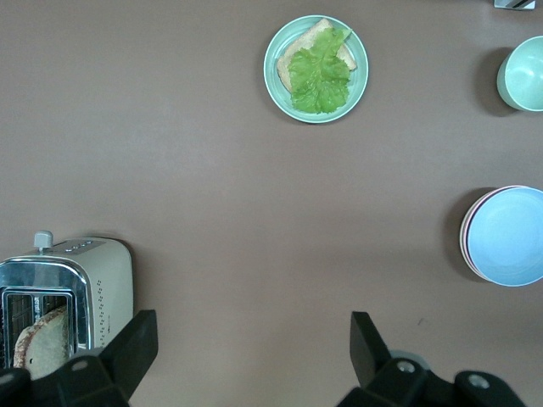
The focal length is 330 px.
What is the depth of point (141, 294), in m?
0.67
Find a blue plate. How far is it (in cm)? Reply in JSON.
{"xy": [506, 226], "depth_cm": 65.9}
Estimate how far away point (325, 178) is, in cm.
65.4
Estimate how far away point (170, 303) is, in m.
0.67
